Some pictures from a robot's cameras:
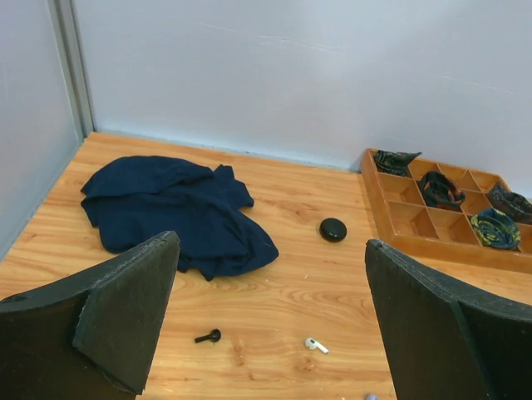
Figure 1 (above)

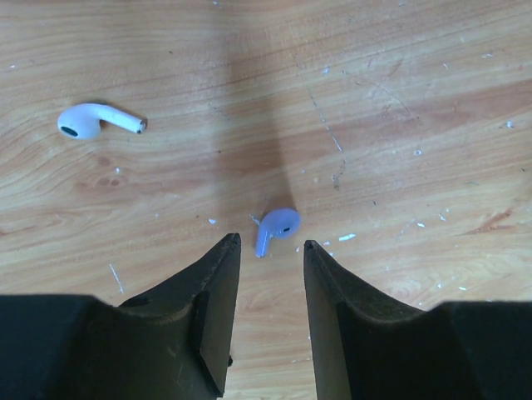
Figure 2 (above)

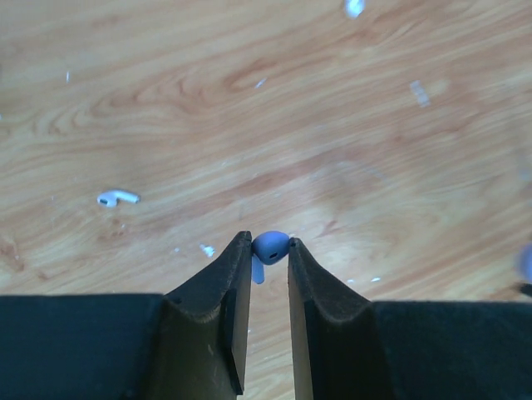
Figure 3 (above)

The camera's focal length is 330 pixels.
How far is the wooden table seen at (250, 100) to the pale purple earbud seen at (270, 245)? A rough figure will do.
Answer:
~194 mm.
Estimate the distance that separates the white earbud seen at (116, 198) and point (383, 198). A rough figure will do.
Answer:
~247 mm.
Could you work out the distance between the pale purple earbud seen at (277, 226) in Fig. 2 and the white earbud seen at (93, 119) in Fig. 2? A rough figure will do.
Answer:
~94 mm.
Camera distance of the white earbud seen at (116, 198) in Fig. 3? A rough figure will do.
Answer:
~282 mm.
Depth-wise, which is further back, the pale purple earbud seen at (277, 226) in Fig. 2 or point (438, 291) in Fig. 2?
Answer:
Point (438, 291) in Fig. 2.
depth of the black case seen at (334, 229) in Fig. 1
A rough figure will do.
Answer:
~574 mm.
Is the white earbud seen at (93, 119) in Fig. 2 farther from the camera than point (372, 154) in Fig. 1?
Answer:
No.
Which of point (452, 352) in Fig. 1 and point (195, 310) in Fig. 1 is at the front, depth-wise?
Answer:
Point (452, 352) in Fig. 1.
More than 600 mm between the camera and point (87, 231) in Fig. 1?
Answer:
No.
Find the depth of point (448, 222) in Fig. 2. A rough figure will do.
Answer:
~164 mm.
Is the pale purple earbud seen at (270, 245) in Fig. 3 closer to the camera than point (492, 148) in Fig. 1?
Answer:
Yes.
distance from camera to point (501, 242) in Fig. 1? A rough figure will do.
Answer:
~599 mm.
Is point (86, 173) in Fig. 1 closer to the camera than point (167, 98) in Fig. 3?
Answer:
No.
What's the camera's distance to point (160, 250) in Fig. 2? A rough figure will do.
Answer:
~176 mm.
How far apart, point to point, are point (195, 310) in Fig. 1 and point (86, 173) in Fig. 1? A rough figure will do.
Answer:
~332 mm.
